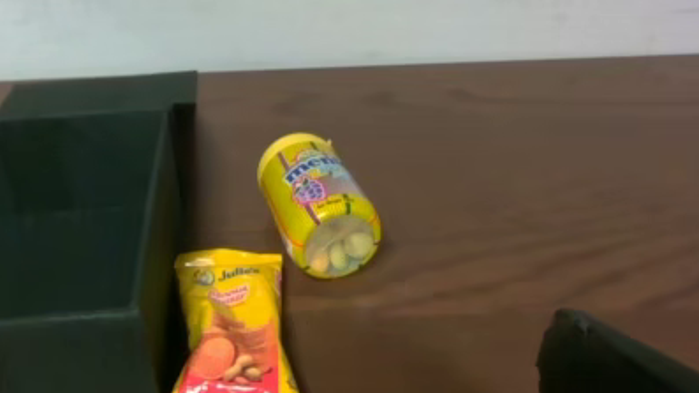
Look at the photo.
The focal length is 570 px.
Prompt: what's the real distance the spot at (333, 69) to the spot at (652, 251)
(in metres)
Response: 0.341 metres

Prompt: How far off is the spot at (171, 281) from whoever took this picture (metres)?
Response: 0.313 metres

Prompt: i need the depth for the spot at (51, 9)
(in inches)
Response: 21.2 inches

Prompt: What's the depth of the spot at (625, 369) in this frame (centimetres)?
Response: 8.1 centimetres

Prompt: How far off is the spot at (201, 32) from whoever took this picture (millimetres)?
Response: 571 millimetres

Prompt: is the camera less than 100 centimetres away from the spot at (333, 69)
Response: yes

